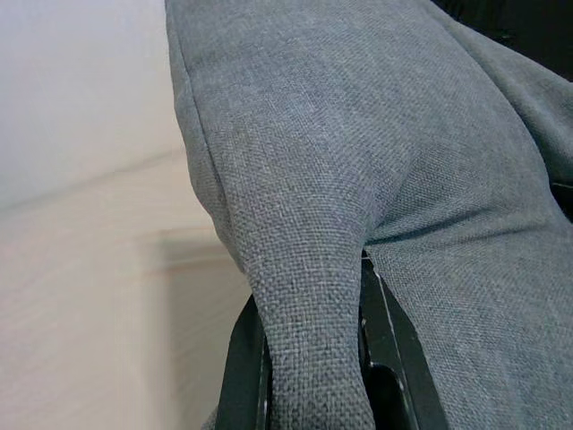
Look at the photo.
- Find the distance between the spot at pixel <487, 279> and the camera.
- Around 11.4 centimetres.
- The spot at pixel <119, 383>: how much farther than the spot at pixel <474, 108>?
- Around 34.0 centimetres.
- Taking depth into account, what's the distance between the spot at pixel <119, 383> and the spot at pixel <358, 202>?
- Around 51.5 centimetres.
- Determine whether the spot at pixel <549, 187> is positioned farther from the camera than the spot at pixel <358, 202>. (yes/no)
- Yes.
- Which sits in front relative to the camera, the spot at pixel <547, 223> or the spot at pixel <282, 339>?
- The spot at pixel <282, 339>.
